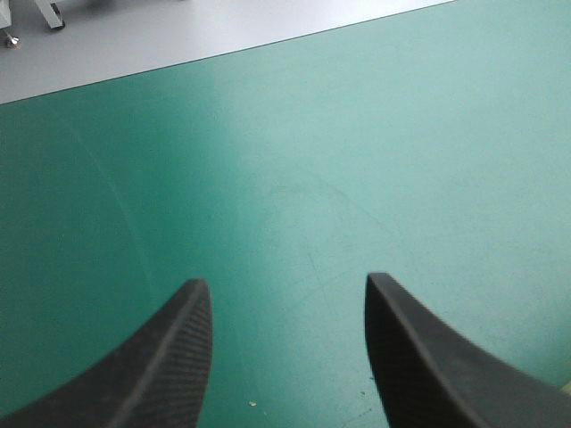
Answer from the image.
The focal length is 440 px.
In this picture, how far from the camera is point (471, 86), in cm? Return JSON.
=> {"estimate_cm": 53.0}
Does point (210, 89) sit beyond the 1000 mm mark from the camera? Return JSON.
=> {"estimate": false}
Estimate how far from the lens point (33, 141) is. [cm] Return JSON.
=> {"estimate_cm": 53.7}
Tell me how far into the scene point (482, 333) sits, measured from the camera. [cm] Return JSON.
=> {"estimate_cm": 38.4}
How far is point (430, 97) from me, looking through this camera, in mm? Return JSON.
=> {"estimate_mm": 526}
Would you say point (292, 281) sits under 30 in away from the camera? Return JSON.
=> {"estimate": true}
